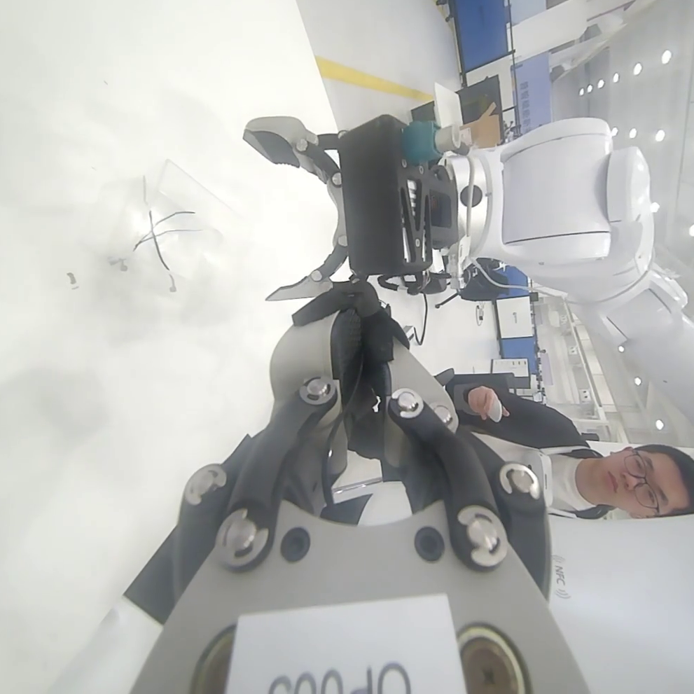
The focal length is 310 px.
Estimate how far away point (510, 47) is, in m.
4.564
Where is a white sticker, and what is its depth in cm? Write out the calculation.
Pixel: (396, 646)
Edges: (234, 644), (456, 644)
Size in the image = 456 - 234 = 222 px
Physical size: about 3.4 cm
Distance from the camera = focal length * physical size / size in the image = 310 * 3.4 / 222 = 4.7 cm
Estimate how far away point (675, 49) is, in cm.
429.9
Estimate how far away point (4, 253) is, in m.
0.198
